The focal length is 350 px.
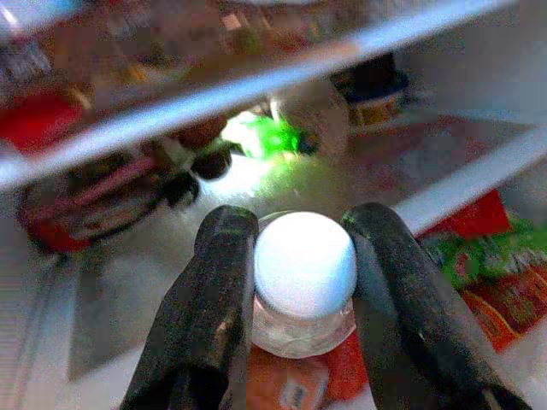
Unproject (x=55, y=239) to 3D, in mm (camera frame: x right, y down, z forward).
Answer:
(-242, 39, 384)

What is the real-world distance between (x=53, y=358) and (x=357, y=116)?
0.47m

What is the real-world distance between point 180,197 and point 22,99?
10.99 inches

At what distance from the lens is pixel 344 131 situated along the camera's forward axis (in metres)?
0.47

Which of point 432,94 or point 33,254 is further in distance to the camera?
point 432,94

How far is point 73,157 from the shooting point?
17.3cm

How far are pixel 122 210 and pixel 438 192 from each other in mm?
348

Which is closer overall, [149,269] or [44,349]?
[44,349]

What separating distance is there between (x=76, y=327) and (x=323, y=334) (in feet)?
0.92

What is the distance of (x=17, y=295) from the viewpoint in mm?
306

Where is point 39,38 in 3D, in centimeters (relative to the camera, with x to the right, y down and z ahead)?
(-10.4, -7.4, 15.3)

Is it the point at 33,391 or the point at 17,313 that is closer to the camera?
the point at 33,391

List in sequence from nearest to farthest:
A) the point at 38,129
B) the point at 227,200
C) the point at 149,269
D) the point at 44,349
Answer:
the point at 38,129
the point at 44,349
the point at 149,269
the point at 227,200

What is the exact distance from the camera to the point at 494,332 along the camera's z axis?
1.281 feet

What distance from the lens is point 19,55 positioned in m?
0.15

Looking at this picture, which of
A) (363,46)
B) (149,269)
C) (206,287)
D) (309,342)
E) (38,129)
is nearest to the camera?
(206,287)

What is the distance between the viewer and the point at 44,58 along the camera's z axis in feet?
0.50

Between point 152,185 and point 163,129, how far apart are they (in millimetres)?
248

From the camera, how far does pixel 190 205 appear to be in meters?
0.44

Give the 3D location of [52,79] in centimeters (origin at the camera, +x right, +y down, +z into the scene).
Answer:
(-9.9, -5.6, 15.4)

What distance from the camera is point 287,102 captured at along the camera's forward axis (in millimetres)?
492

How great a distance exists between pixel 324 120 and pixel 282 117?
0.06 meters

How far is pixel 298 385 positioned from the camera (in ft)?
1.18
